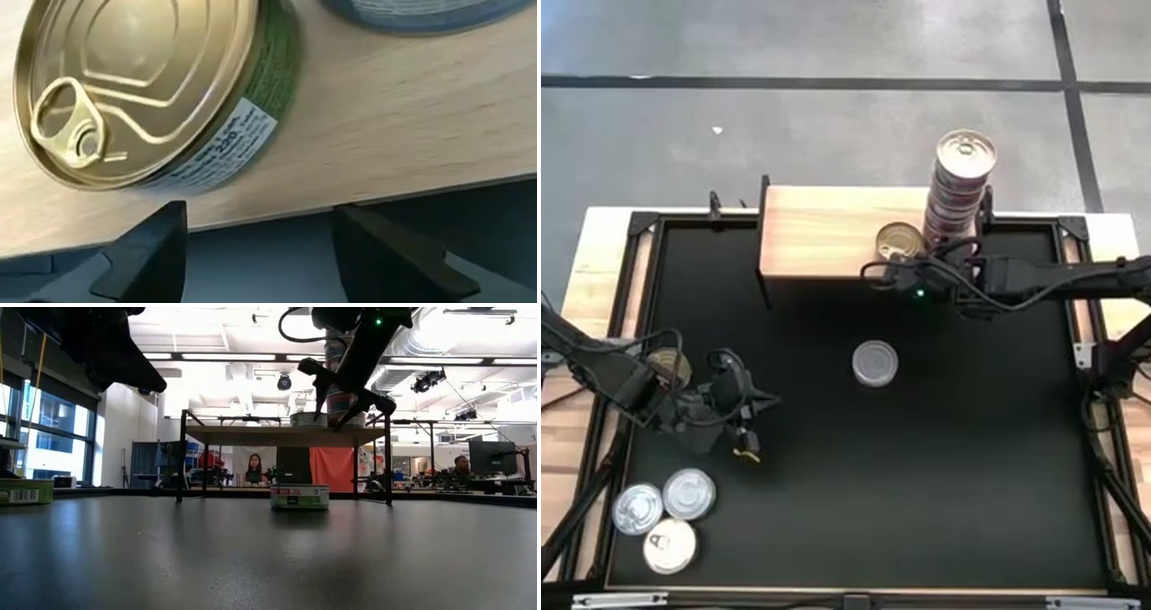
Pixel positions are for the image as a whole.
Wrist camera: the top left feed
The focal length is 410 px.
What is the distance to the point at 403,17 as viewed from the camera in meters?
0.106

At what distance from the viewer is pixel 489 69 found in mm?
107

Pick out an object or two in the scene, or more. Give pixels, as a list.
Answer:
- gold tin (153, 59)

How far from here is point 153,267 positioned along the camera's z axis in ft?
0.230

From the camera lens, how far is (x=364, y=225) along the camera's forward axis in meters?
0.089

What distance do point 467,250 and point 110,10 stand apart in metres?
0.120

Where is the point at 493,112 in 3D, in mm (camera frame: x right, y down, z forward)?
(55, -10, 105)

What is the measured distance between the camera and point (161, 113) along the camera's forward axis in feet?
0.336

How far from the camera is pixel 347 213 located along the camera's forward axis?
0.319 feet

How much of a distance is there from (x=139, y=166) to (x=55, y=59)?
0.178 feet

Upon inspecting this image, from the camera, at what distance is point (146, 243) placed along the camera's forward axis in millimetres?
76

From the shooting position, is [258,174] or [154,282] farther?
[258,174]

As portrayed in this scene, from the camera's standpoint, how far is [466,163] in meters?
0.105

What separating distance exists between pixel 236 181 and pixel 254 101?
3.3cm

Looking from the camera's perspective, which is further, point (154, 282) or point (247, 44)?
point (247, 44)

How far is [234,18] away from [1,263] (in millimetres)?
157

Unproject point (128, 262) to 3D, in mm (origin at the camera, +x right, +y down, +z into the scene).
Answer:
(-24, 19, 68)
